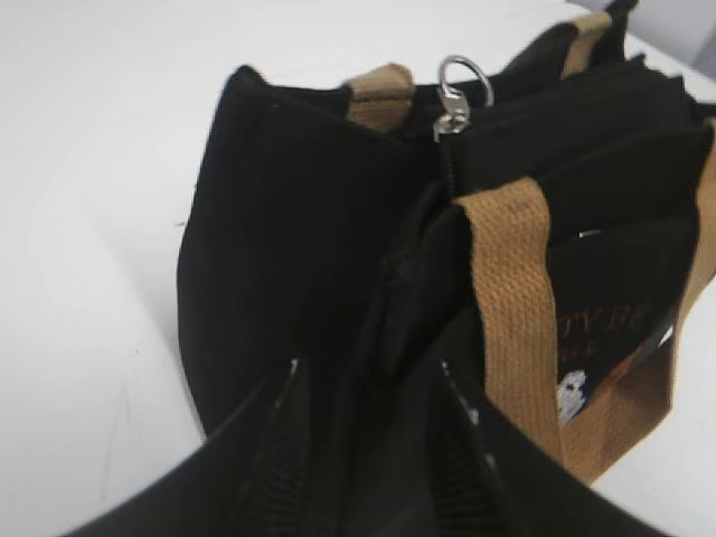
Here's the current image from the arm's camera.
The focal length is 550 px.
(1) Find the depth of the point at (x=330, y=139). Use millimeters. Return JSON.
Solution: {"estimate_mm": 164}
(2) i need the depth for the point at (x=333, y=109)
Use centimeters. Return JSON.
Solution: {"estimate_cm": 17.1}
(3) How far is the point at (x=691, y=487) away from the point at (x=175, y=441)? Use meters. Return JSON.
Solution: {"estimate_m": 0.234}
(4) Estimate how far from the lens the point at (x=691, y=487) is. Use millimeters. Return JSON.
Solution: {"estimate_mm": 257}
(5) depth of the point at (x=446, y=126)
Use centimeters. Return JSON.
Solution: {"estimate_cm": 15.1}
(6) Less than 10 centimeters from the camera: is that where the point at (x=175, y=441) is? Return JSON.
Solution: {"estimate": false}
